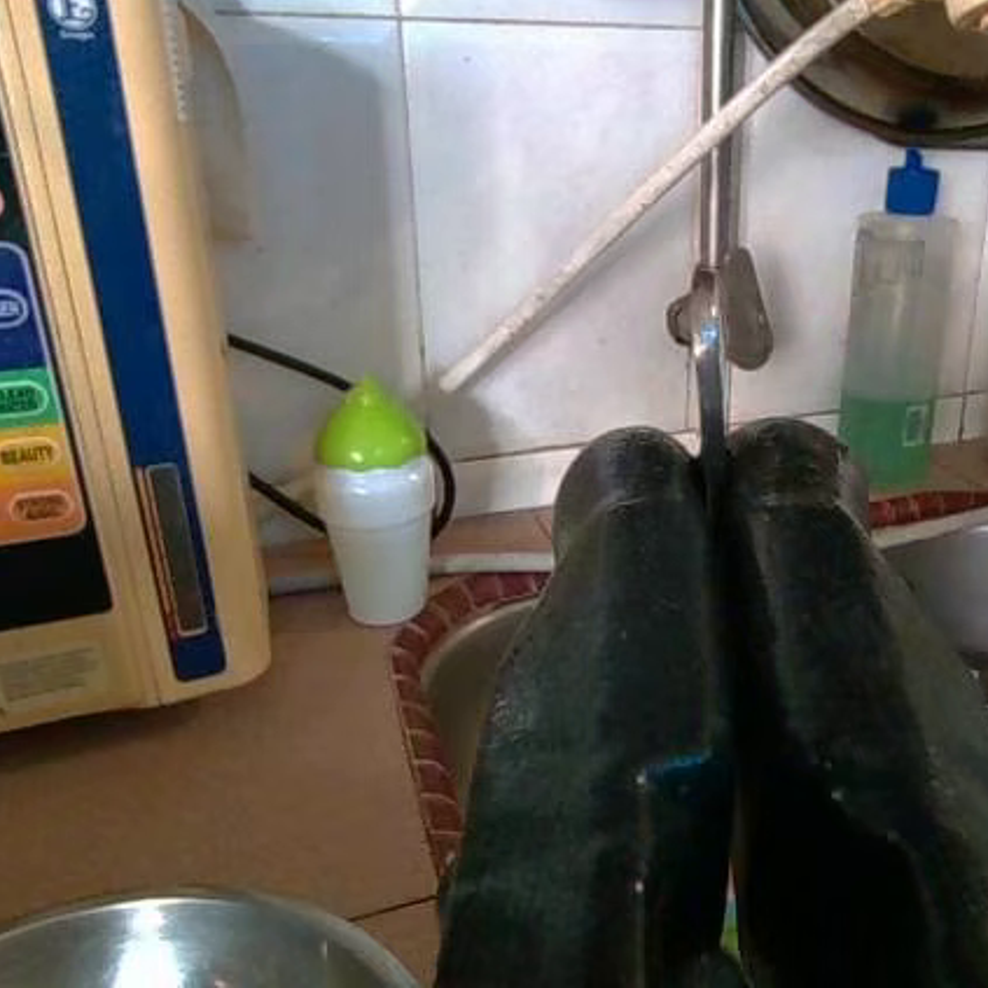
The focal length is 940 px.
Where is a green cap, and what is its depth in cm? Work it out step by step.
Location: (374, 433)
Opposite edges: (336, 412), (400, 466)
Size in pixels = sqrt((400 - 336)^2 + (466 - 412)^2) = 84 px
Physical size ≈ 3.7 cm
Distance from the camera = focal length * physical size / size in pixels = 940 * 3.7 / 84 = 41.4 cm
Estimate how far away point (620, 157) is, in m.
0.529
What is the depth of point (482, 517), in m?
0.551
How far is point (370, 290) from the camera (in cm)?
49.6
